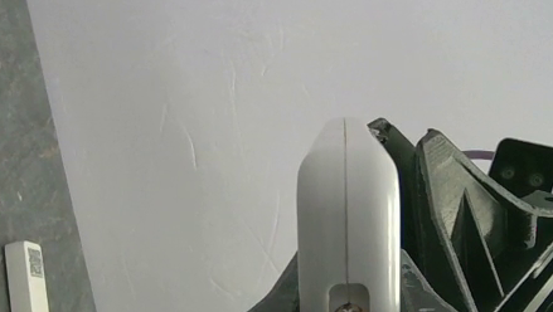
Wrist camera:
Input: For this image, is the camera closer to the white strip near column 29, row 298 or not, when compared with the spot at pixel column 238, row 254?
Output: yep
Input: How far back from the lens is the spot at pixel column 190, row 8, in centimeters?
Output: Estimated at 82.3 cm.
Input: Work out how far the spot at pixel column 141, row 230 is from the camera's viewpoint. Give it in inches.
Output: Close to 31.5 in.
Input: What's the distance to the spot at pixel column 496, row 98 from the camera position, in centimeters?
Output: About 81.8 cm.
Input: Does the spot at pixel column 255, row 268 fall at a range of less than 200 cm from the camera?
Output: yep
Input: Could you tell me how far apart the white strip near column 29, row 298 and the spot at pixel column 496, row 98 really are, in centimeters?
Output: 67.6 cm or so.
